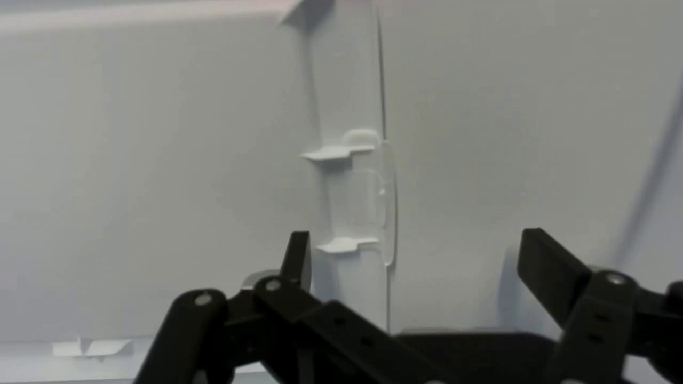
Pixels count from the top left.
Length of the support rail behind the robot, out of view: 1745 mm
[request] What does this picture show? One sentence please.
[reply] A close view of smooth white or pale grey panels with a moulded strip and small tabs between them, with black gripper fingers along the bottom edge.
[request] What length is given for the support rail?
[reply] 1745 mm
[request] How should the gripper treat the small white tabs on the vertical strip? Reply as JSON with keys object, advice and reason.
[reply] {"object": "small white tabs on the vertical strip", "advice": "approach slowly and touch lightly, without prying sideways", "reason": "they look thin and could bend or snap"}
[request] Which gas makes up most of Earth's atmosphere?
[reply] Nitrogen
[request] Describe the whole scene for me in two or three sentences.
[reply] Pale, plain surfaces fill most of the view, split by a vertical moulded strip that has small protruding tabs and a narrow dark seam. Two black gripper fingers reach in from the bottom, one left of centre and one on the right. Soft shadows fall on the panel at the right, and nothing appears to be held between the fingers.
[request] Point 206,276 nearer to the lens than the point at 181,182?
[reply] nope
